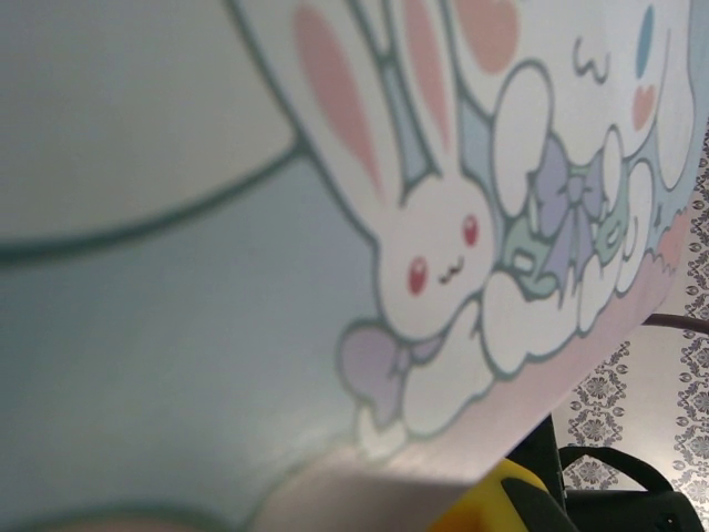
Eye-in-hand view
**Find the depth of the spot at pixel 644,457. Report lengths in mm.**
Estimated at 596 mm.

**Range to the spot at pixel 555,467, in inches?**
About 5.7 in.

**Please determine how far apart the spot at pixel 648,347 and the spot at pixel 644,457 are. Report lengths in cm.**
I'd say 15.1 cm.

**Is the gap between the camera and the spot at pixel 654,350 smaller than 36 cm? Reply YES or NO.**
NO.

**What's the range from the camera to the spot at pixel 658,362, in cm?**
Roughly 59.8 cm from the viewpoint.

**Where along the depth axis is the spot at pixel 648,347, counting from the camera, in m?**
Depth: 0.601 m.

